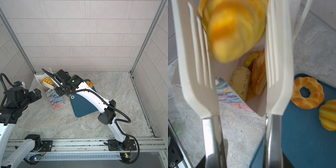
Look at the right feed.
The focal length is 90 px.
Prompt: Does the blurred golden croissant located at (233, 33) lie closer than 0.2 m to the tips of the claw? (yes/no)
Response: yes

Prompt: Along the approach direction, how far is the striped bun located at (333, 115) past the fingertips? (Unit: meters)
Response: 0.148 m

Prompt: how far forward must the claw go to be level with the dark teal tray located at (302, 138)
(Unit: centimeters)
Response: 14.5 cm

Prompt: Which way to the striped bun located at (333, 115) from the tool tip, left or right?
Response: right

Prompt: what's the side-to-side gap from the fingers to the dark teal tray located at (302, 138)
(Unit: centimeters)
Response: right: 19.8 cm

